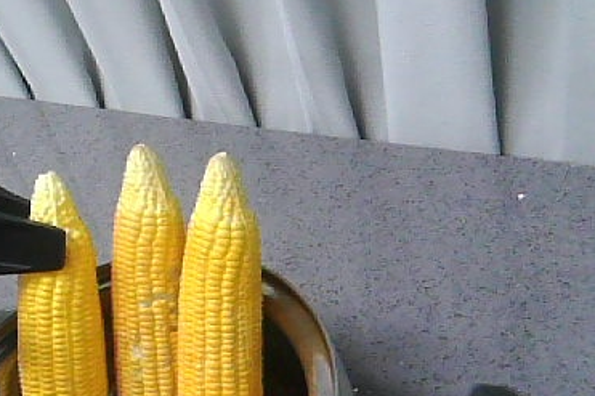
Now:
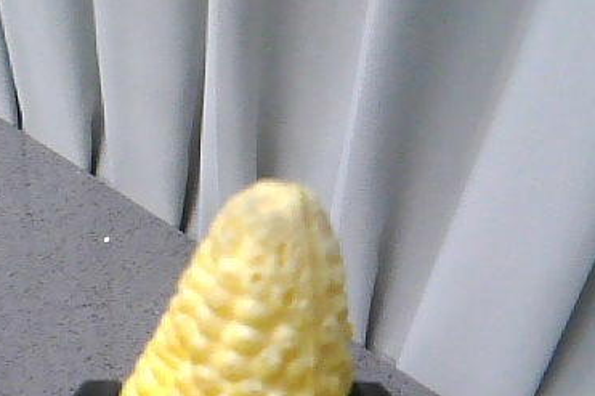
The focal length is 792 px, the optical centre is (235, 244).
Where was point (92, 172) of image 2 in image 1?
[101, 106]
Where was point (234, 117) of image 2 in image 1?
out of view
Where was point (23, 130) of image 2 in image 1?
[37, 99]
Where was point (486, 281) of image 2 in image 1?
[415, 22]
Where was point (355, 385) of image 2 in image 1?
on the gripper
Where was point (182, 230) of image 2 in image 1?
[186, 117]
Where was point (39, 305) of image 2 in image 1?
[93, 207]
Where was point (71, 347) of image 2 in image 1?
hidden
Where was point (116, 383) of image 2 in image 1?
on the gripper
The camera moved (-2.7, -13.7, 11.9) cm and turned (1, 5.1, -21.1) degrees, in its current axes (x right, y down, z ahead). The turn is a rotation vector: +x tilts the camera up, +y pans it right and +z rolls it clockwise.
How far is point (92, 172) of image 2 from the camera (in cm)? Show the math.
In image 1: (101, 106)
Lens distortion: small
Corrected for the turn = (101, 106) rotated by (-1, -5.1, 21.1) degrees = (87, 65)
Parallax in y = 65 - 172 = -107 px
Pixels from centre = 65 - 244 = -179 px
Depth = (focal length · move down - pixels from centre · move ahead) / parallax = (792 · (-13.7) - (-179) · 11.9) / (-107) = (-10850.4 - (-2130.1)) / (-107) = -8720.3 / (-107) = 81.5 cm
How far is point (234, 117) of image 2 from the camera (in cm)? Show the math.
In image 1: out of view, so can't triangulate
Estimated depth ≈ 61.9 cm
